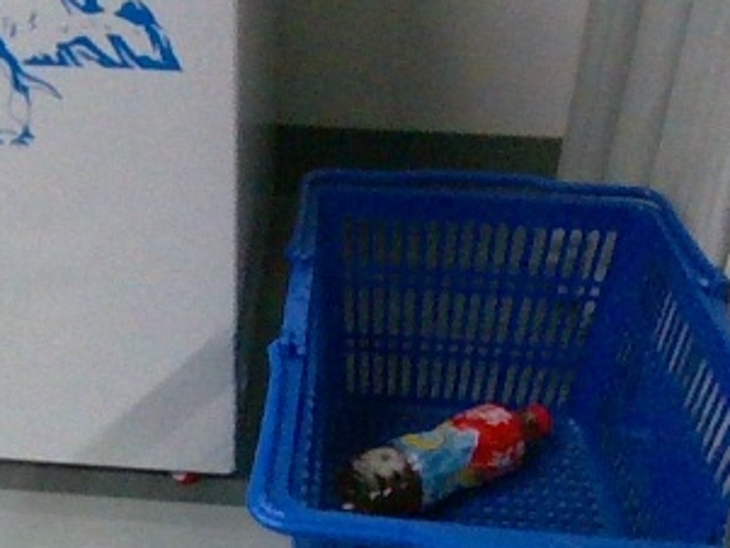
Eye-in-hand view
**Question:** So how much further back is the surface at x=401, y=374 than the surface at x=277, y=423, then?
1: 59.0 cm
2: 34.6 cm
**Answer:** 2

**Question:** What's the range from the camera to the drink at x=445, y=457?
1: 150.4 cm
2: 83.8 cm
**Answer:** 2

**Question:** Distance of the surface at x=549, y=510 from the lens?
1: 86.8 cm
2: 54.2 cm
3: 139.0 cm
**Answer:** 1

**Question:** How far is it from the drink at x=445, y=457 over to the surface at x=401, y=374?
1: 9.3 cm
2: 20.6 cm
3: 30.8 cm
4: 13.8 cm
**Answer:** 4

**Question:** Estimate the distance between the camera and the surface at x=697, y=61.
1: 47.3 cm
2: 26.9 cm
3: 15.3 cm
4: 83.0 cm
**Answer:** 4

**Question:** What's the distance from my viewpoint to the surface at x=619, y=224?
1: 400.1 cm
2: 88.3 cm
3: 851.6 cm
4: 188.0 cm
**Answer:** 2

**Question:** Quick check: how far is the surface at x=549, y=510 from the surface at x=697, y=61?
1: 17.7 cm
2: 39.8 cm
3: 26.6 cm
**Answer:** 2

